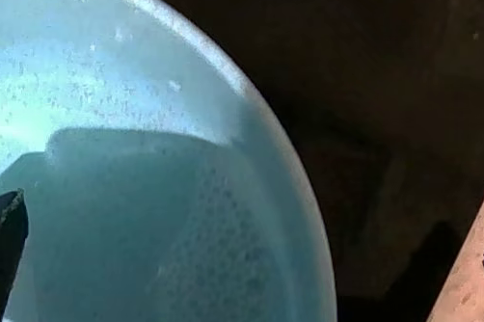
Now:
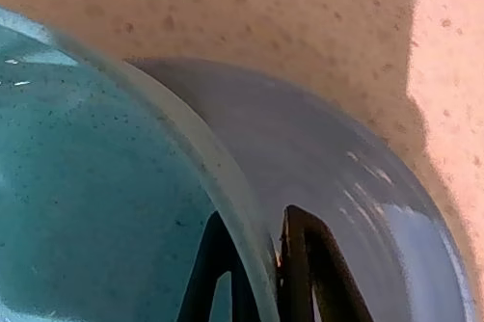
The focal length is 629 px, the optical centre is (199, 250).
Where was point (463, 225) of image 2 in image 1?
out of view
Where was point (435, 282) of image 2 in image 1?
out of view
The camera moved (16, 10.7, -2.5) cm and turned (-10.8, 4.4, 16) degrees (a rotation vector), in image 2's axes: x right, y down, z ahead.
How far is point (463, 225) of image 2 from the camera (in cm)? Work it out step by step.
In image 1: out of view, so can't triangulate
Depth ≈ 22.5 cm
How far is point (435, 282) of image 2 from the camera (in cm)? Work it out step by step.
In image 1: out of view, so can't triangulate
Depth ≈ 21.5 cm
